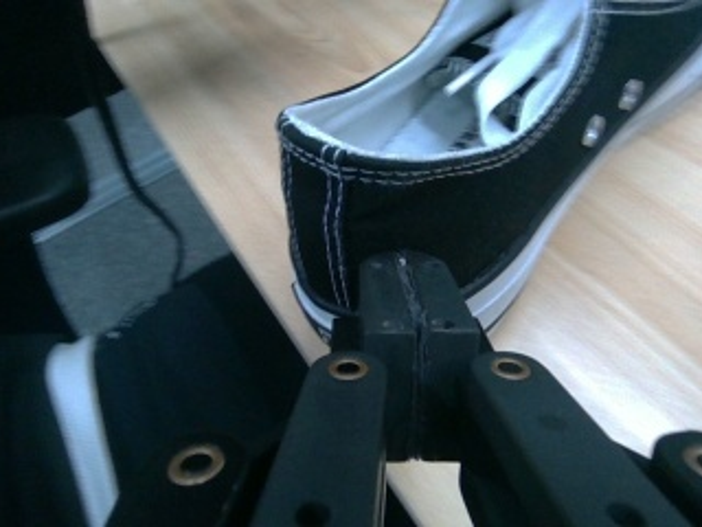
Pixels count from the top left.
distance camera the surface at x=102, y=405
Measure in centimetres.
22 centimetres
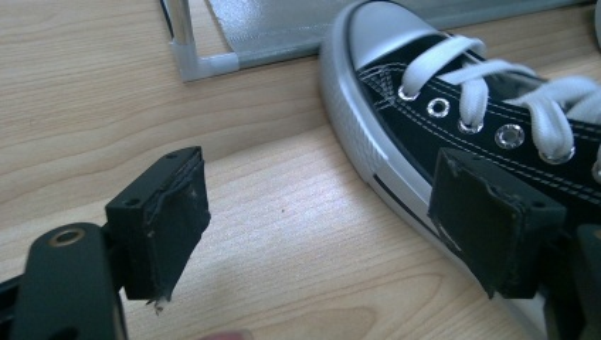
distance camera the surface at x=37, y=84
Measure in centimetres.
17 centimetres
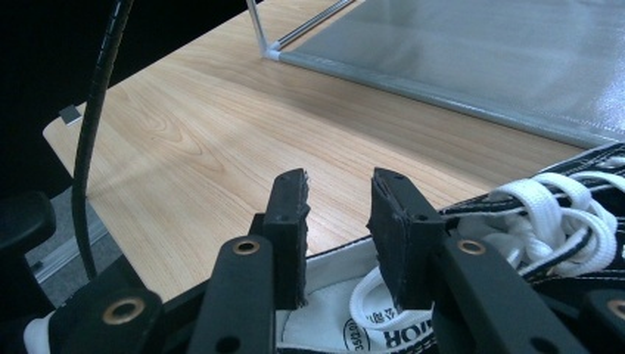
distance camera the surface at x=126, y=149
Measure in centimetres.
34 centimetres
